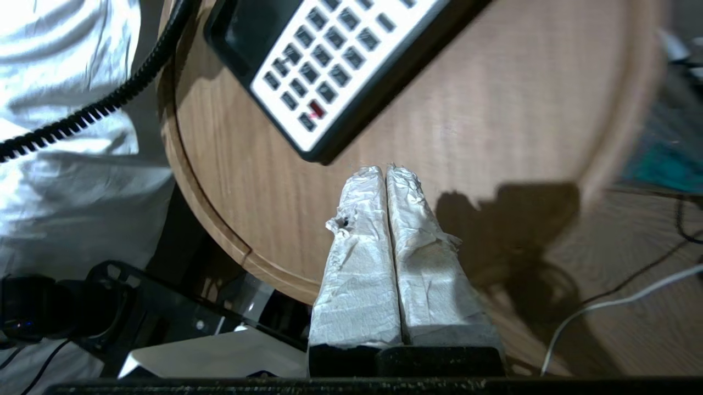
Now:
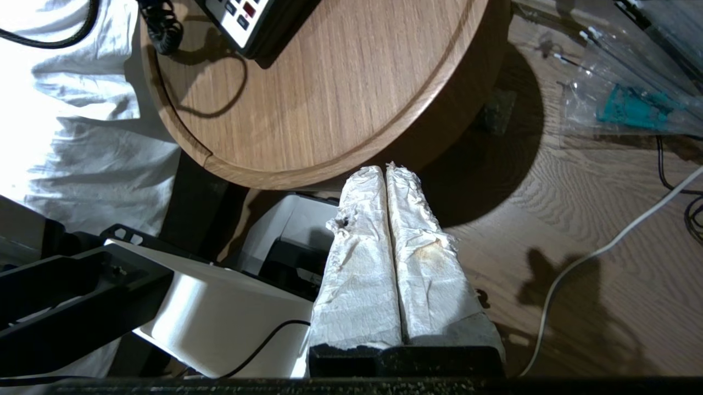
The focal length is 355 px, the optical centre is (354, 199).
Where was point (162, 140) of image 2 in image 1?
[159, 167]
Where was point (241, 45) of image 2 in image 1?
[305, 146]
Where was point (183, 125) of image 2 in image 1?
[212, 208]
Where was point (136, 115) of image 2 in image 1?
[134, 150]
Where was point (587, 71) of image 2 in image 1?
hidden
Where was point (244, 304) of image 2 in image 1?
out of view
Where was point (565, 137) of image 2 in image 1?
hidden
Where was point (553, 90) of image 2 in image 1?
hidden
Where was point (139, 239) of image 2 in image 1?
[136, 281]
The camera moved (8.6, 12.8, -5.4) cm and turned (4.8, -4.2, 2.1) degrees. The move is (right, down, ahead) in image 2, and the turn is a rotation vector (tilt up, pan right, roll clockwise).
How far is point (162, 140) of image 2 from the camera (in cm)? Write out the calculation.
Same point in image 1: (159, 167)
Lens distortion: small
Corrected for the turn = (159, 167) rotated by (-4.8, 4.2, -2.1) degrees = (192, 204)
Shift in y = 204 - 140 = 64 px
Pixels from centre = 204 - 199 = 5 px
Depth = (focal length * move down - pixels from centre * move ahead) / shift = (355 * 12.8 - 5 * (-5.4)) / 64 = (4544 - (-27)) / 64 = 4571 / 64 = 71.4 cm
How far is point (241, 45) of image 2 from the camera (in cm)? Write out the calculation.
Same point in image 1: (305, 146)
Lens distortion: small
Corrected for the turn = (305, 146) rotated by (-4.8, 4.2, -2.1) degrees = (330, 178)
Shift in y = 178 - 45 = 133 px
Pixels from centre = 178 - 199 = -21 px
Depth = (focal length * move down - pixels from centre * move ahead) / shift = (355 * 12.8 - (-21) * (-5.4)) / 133 = (4544 - 113.4) / 133 = 4430.6 / 133 = 33.3 cm
